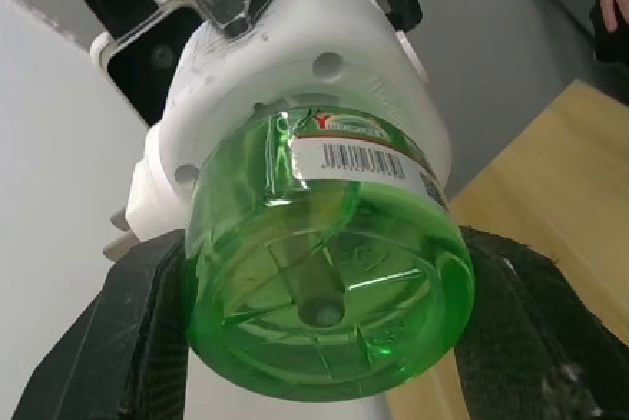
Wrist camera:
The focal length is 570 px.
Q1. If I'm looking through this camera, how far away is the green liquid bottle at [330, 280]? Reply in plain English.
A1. From where the picture was taken, the green liquid bottle at [330, 280] is about 80 mm away.

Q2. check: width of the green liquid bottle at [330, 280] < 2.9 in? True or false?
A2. true

